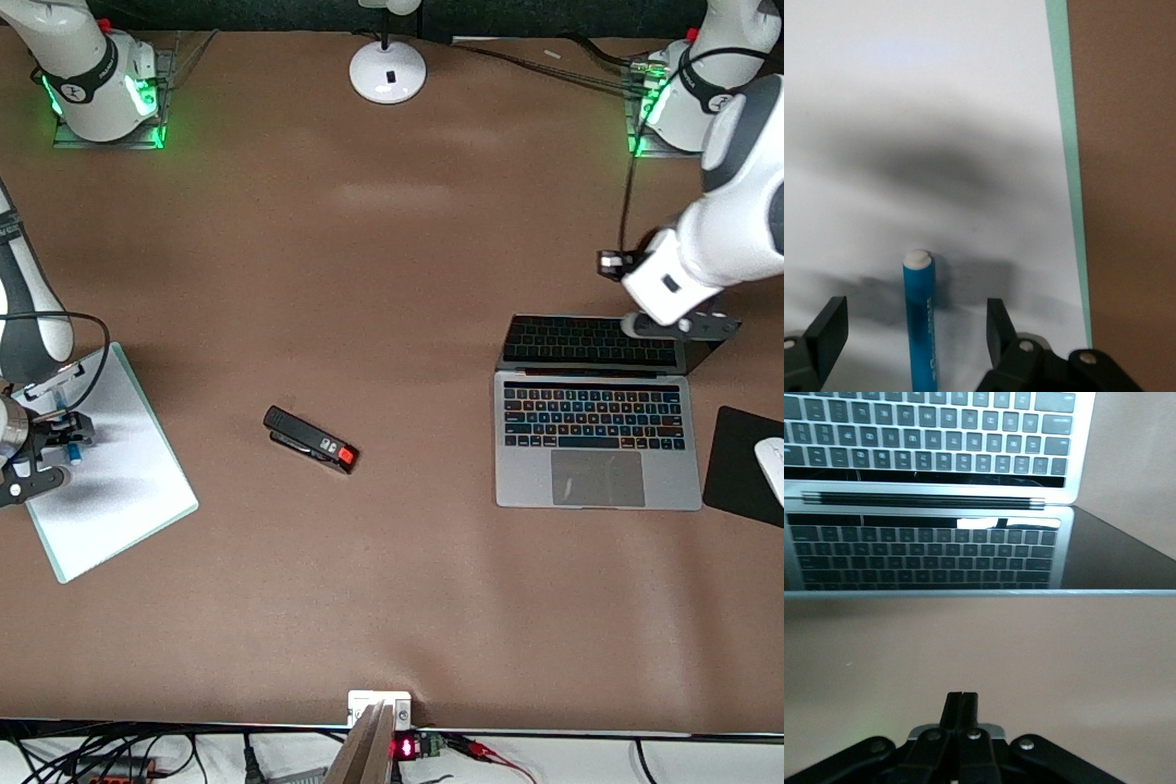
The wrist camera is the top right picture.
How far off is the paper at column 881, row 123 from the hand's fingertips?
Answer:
Around 3.9 in, I'd say.
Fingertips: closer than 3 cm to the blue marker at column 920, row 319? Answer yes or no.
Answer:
yes
